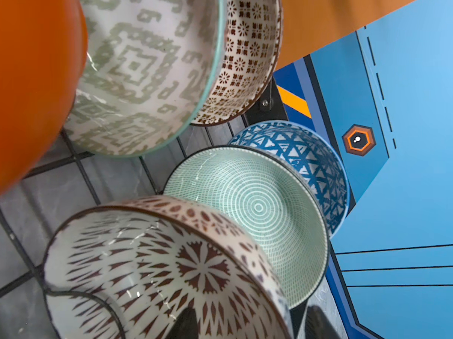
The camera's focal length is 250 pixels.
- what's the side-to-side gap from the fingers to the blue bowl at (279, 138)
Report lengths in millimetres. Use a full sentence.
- With respect to the gripper tips, the lateral displacement of the blue bowl at (279, 138) is 21mm to the right.
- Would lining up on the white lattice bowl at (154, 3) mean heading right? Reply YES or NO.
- NO.
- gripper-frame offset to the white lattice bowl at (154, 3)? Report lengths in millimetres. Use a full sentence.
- The gripper should go 56mm to the left, 104mm up and 108mm forward.
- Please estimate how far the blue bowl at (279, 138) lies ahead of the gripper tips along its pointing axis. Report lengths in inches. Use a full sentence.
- Measured along the approach axis, the fingertips are short of the blue bowl at (279, 138) by 5.6in.
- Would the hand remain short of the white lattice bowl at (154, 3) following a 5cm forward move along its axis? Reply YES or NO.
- YES.
